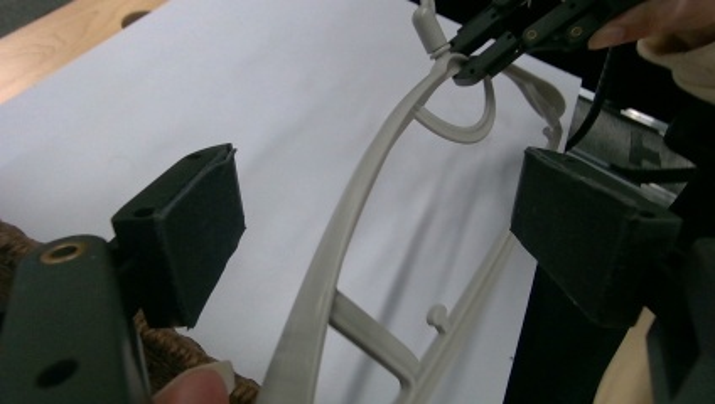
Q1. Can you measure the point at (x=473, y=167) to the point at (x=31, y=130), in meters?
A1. 0.421 meters

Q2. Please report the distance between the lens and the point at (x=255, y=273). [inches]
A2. 11.5 inches

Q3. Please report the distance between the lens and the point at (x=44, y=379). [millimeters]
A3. 47 millimeters

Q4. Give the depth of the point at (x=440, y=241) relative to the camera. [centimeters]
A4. 33.9 centimeters

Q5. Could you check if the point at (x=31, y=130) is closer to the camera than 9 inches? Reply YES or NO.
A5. NO

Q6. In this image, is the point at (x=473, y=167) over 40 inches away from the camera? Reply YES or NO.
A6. NO

